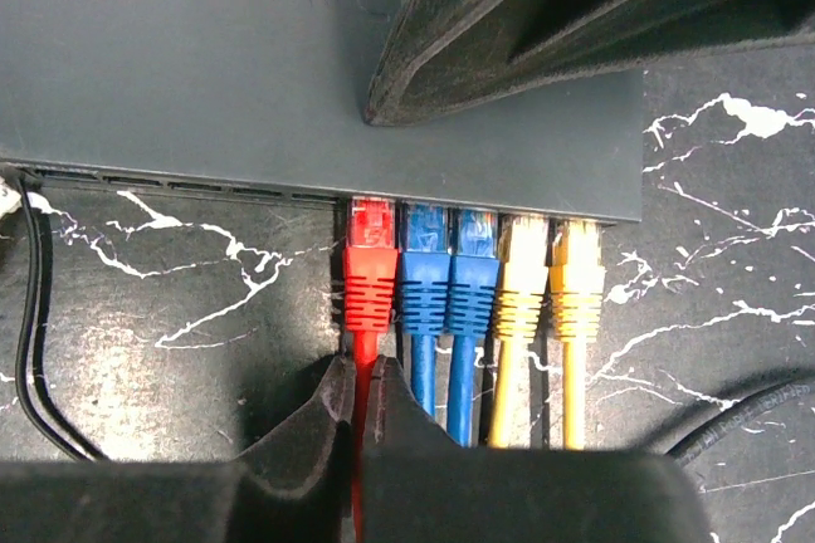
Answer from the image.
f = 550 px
<question>How far ahead of the fingertips is the yellow plug at [577, 273], measured along the gripper's pointing direction (m)?</question>
<answer>0.020 metres</answer>
<question>Which way must you shift to be aligned with the yellow plug at [577, 273]: left or right?</question>
<answer>right</answer>
